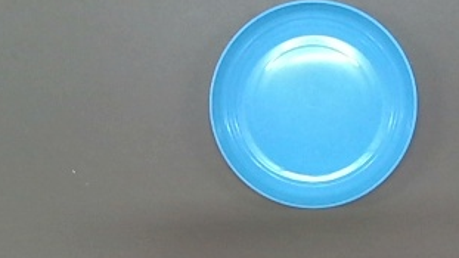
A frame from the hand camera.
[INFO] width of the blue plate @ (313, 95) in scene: 20 cm
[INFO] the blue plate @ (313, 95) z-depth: 56 cm
